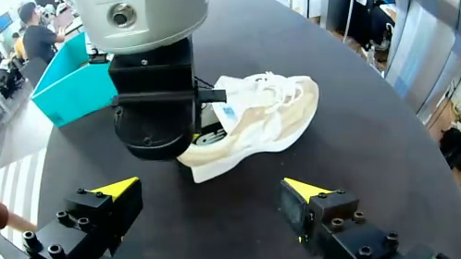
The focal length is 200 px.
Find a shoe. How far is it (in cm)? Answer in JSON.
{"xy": [267, 111], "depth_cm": 28.0}
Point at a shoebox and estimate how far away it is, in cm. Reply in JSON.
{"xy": [75, 88], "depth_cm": 41.8}
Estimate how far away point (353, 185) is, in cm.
24.6
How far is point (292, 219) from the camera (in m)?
0.09
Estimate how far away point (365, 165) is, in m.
0.26
